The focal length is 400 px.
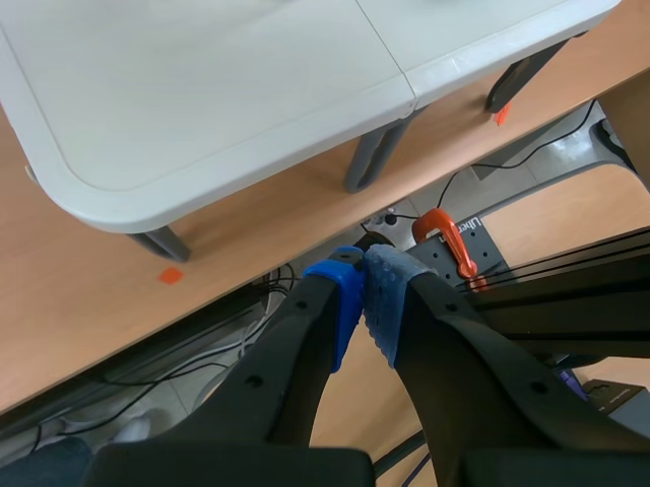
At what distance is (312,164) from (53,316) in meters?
0.360

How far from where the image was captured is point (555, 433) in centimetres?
5.7

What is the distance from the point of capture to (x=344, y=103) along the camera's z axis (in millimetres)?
305

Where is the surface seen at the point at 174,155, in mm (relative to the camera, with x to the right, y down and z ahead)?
(-109, -68, 282)

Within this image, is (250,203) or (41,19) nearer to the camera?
(41,19)

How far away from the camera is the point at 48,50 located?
283 mm

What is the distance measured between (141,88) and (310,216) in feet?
0.867

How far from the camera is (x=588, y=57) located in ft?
2.064

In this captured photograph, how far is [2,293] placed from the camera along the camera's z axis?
0.456m

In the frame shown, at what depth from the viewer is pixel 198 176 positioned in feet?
0.926

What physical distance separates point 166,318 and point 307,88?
31.8 centimetres

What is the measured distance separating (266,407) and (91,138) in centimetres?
28.1

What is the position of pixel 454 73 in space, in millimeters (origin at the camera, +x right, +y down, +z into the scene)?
(102, -144, 320)

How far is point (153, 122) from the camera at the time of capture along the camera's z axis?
0.932 ft

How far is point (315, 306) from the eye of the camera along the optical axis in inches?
3.67

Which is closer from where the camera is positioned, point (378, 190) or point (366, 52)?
point (366, 52)

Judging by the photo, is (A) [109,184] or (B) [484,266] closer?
(A) [109,184]
